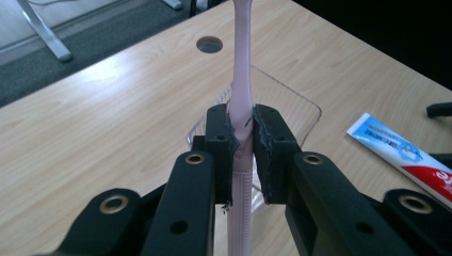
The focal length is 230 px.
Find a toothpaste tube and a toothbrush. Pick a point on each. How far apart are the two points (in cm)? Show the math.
Toothpaste tube: pixel (418, 165), depth ~ 29.4 cm
Toothbrush: pixel (240, 104), depth ~ 9.6 cm
Gap in the image plane ~ 24.7 cm
Depth gap = 29.4 - 9.6 = 19.8 cm
Total distance = sqrt(gap in the image plane**2 + depth gap**2) = sqrt(24.7**2 + 19.8**2) = 31.7 cm
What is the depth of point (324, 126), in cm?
34.9
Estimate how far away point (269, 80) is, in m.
0.240
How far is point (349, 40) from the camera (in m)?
0.464
